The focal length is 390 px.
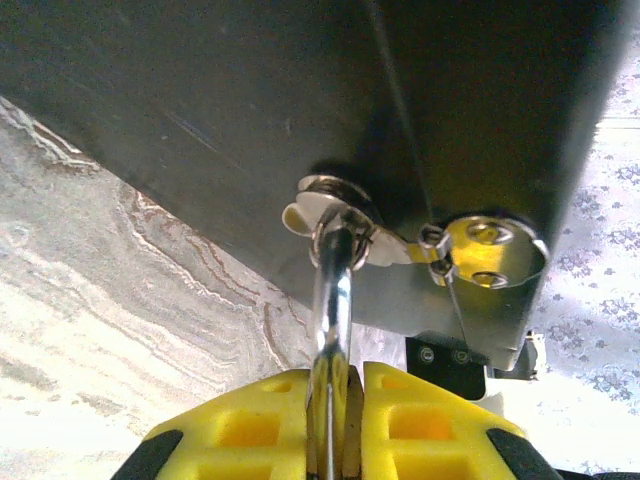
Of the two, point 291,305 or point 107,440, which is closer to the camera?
point 107,440

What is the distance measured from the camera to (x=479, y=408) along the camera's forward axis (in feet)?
0.225

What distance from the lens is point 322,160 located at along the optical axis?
6.4cm

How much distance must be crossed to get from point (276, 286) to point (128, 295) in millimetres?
60

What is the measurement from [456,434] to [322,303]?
3.0 cm

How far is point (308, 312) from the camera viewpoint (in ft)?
0.585

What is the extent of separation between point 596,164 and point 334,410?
0.791 m

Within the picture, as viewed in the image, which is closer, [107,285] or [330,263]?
[330,263]

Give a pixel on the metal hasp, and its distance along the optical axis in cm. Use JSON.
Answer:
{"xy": [340, 209], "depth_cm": 7.0}

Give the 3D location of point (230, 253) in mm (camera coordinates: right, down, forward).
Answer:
(-29, 4, 121)

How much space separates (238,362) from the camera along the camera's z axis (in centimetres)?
13.7

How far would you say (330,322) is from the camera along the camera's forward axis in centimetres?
6.5

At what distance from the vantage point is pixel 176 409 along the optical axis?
0.114 meters

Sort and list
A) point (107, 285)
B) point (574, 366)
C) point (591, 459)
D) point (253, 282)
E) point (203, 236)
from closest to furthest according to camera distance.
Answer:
1. point (107, 285)
2. point (203, 236)
3. point (253, 282)
4. point (591, 459)
5. point (574, 366)

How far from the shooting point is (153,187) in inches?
3.48

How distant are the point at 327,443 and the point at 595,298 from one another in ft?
2.267

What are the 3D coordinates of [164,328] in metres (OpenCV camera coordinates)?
(-0.043, 0.024, 0.105)

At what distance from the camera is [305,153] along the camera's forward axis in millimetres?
63
